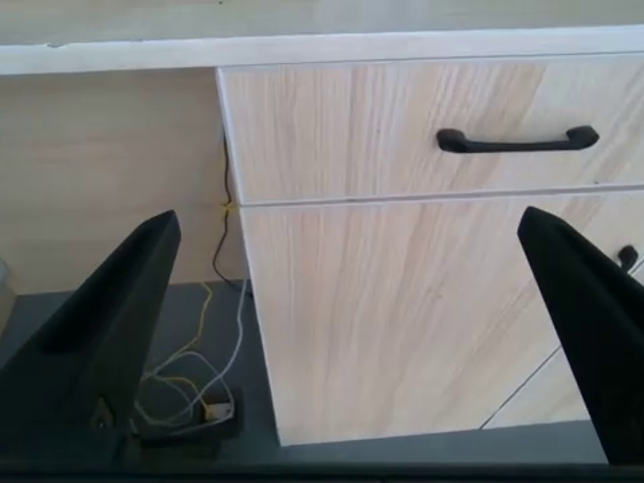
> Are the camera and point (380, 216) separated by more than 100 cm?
No
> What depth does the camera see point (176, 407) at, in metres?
About 1.07 m
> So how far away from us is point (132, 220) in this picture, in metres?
About 1.07 m
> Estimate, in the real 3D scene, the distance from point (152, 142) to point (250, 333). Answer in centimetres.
About 55 cm
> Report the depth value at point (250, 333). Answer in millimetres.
About 1175 mm
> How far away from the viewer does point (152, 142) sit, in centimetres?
About 90 cm
